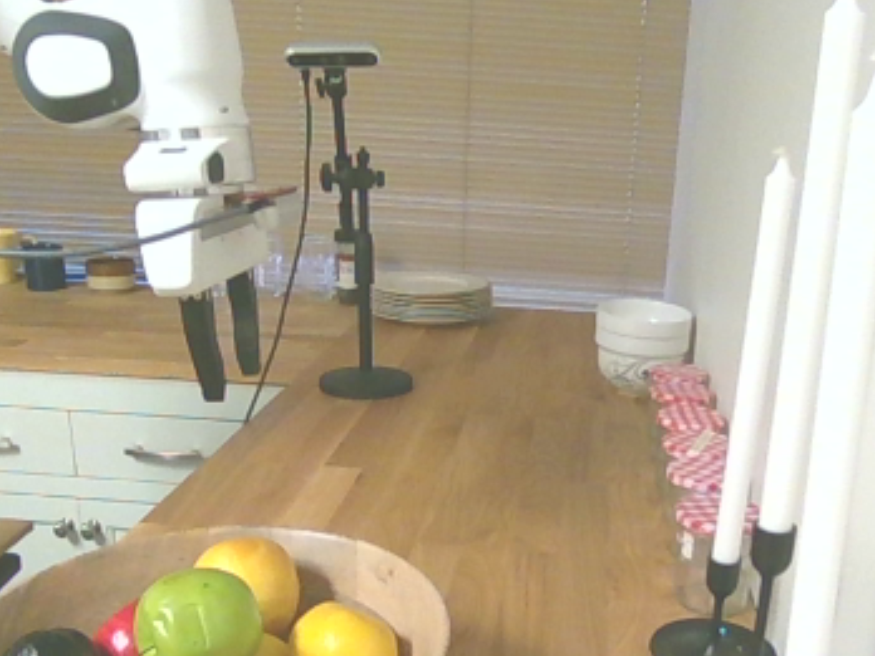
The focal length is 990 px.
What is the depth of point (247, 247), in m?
0.88
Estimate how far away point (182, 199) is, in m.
0.75
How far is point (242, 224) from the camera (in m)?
0.87
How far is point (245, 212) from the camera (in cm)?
88.0
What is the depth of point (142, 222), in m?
0.75
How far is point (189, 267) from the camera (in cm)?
75.2
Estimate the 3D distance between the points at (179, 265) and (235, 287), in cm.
14.6
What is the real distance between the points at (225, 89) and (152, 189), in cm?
10.6
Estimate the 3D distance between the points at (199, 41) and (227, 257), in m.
0.17
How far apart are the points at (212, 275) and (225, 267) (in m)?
0.03
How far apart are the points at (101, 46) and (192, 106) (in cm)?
7.6
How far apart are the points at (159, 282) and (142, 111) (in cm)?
14.5
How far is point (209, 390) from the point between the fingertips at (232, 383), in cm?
4.8
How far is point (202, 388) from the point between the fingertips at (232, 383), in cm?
4.9
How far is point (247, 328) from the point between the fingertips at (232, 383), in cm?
5.8
